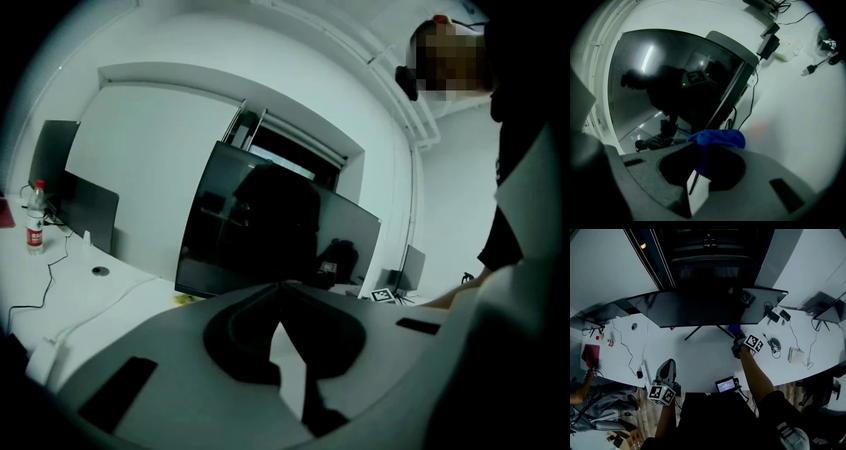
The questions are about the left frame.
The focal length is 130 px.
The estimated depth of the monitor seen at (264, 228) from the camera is 12 inches.
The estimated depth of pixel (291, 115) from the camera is 28 inches.
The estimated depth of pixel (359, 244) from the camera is 17 inches.
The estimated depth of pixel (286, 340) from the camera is 12 inches.
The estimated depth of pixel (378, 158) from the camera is 34 inches.
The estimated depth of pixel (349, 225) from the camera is 16 inches.
